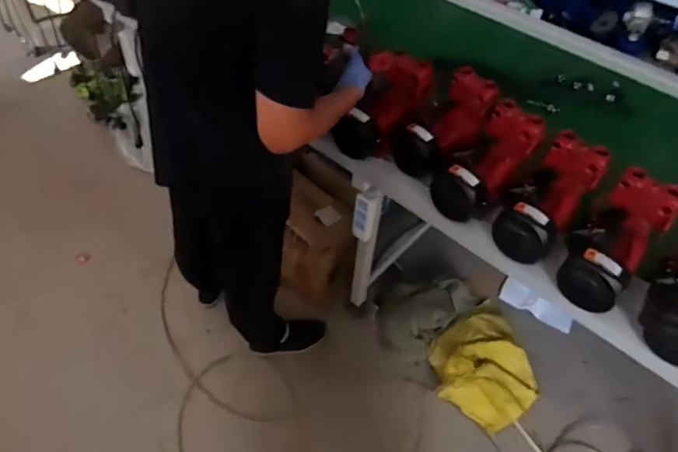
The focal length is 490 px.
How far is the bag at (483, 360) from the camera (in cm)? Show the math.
Edge pixels: (451, 322), (513, 424)
True size ≈ 38.9 cm
Apparent size = √((513 - 451)² + (424 - 322)²) = 119 px
Distance = focal length × true size / apparent size = 490 × 38.9 / 119 = 160.2 cm
